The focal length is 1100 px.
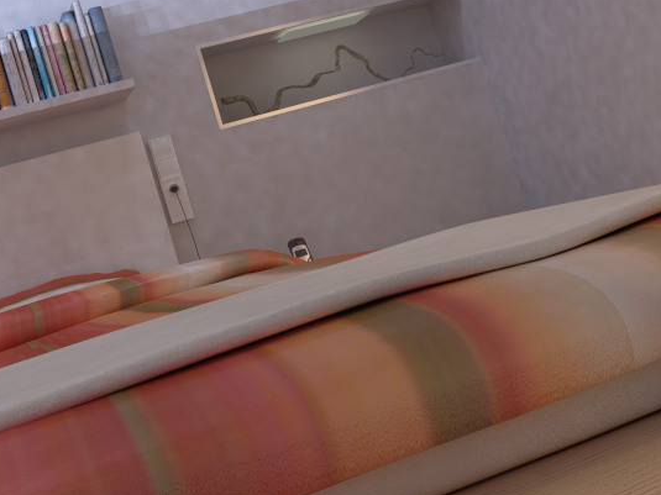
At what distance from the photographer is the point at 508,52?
3822mm

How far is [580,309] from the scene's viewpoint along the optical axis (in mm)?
759

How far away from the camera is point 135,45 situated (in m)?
3.62

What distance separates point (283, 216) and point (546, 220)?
2.76m

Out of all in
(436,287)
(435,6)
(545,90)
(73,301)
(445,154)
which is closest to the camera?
(436,287)

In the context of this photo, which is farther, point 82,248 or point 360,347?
point 82,248

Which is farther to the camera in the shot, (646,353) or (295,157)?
(295,157)

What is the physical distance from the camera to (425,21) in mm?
4280

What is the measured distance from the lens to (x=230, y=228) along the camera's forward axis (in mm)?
3681

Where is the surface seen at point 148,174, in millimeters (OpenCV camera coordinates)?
(-584, -235, 3506)

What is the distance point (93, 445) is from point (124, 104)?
301cm

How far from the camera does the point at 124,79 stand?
3600 mm

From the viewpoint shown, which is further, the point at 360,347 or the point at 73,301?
the point at 73,301

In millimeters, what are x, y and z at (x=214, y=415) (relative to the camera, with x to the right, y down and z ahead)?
(-73, 106, 696)

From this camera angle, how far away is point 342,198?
3810 millimetres

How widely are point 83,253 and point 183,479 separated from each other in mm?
2865

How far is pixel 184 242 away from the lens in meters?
3.63

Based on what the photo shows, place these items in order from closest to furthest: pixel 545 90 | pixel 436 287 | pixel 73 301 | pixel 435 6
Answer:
pixel 436 287 → pixel 73 301 → pixel 545 90 → pixel 435 6

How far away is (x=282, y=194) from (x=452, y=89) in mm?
757

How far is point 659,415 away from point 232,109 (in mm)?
3321

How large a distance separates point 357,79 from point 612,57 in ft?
3.83

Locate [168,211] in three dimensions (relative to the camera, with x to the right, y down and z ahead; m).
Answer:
(-0.53, -0.12, 3.61)

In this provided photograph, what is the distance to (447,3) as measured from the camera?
13.5ft
